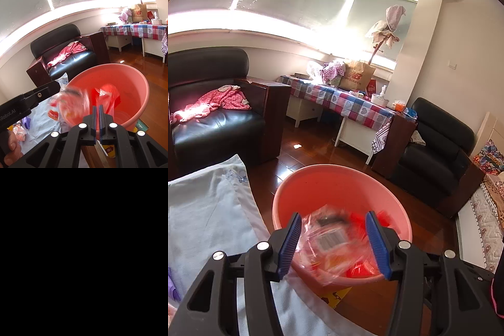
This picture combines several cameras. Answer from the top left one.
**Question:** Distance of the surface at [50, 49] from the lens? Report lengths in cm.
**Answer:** 120.3 cm, roughly.

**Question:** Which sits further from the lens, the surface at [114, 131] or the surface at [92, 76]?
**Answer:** The surface at [92, 76] is further away.

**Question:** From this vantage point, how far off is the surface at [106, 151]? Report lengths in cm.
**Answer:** Around 26.6 cm.

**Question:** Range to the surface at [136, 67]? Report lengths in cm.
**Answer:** It's about 100.8 cm away.

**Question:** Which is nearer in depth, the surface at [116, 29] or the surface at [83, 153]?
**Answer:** I'd say the surface at [83, 153].

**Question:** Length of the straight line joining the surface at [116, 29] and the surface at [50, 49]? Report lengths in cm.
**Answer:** It's about 111.6 cm.

